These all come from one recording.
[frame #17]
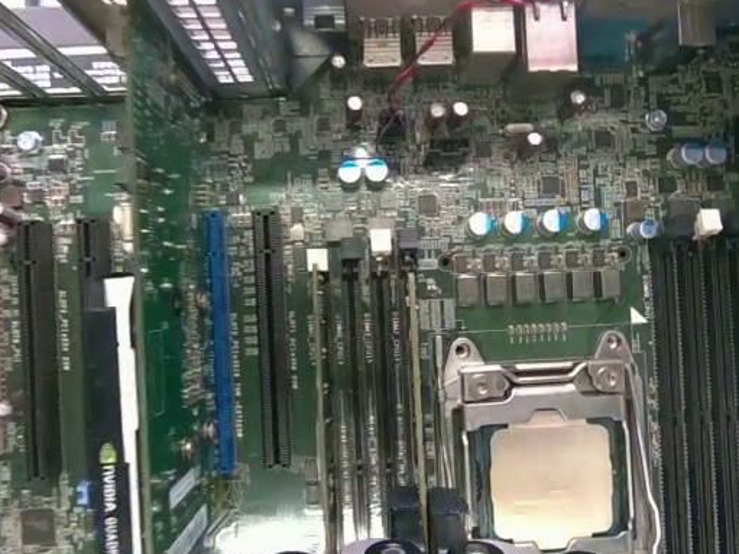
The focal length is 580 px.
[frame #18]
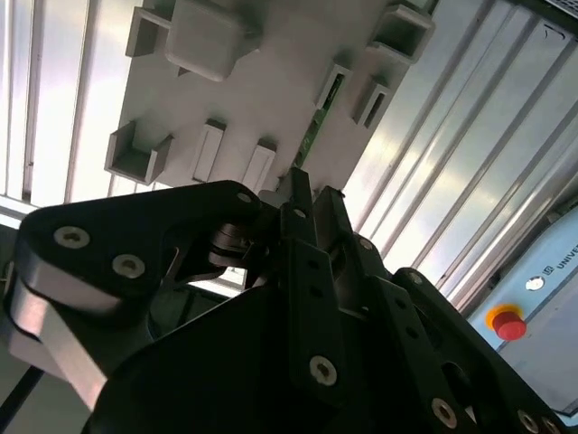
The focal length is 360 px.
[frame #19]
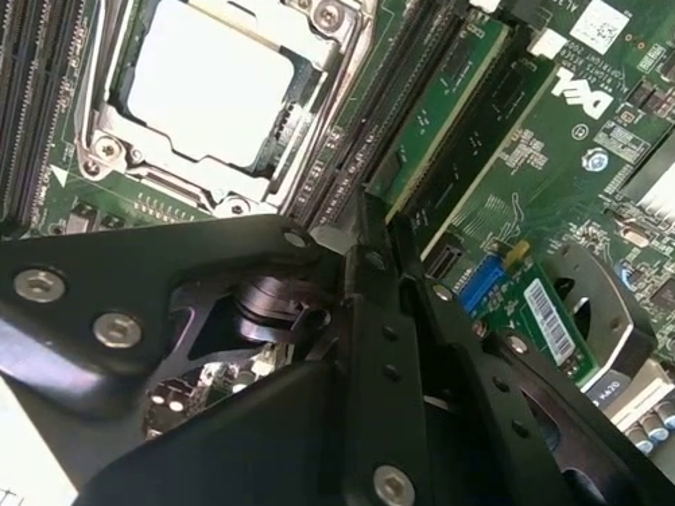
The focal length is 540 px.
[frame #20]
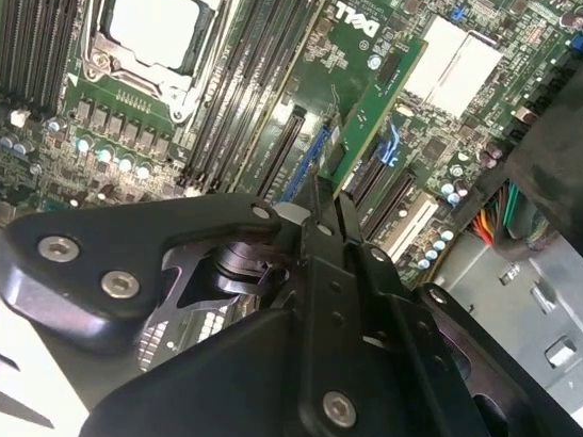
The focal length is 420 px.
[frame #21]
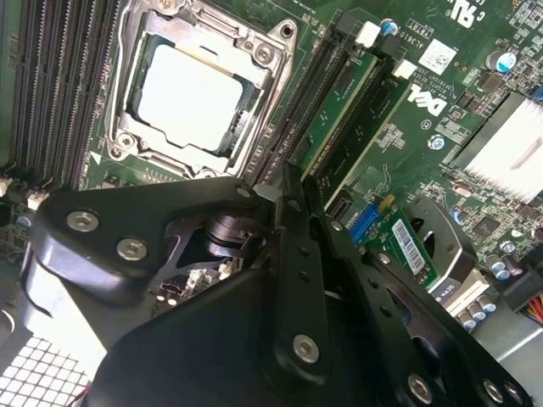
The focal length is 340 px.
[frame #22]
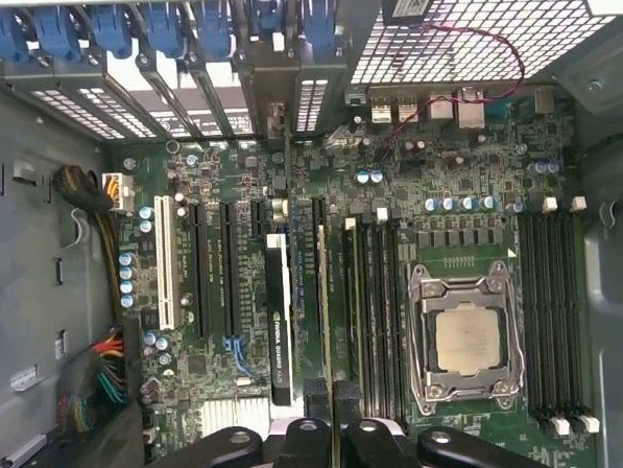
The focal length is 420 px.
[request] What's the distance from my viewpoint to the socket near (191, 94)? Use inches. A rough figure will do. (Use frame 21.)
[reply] 6 inches.
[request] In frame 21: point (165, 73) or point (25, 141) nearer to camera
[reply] Point (165, 73).
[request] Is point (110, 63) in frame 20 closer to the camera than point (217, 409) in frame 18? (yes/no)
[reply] No.
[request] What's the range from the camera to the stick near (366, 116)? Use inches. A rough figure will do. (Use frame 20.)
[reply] 7 inches.
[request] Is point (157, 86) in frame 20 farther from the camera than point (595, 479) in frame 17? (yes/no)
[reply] Yes.
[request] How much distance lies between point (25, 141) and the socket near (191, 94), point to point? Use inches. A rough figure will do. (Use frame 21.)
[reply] 4 inches.
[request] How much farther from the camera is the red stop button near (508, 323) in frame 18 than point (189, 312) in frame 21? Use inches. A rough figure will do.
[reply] 11 inches.
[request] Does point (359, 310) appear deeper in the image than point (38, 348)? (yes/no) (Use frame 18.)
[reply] Yes.
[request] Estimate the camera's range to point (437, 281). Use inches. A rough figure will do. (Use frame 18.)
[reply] 16 inches.
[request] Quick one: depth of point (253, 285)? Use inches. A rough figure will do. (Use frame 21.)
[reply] 3 inches.
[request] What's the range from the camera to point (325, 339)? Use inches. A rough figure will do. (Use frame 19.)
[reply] 4 inches.
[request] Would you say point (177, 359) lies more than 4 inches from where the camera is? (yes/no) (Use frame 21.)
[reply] No.
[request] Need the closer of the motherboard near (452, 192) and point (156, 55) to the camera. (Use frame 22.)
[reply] Point (156, 55).
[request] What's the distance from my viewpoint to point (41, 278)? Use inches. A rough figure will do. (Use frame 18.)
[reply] 3 inches.
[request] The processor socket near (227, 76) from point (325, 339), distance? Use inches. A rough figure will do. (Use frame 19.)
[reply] 4 inches.
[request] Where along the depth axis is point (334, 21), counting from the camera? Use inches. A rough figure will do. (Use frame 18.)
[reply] 11 inches.
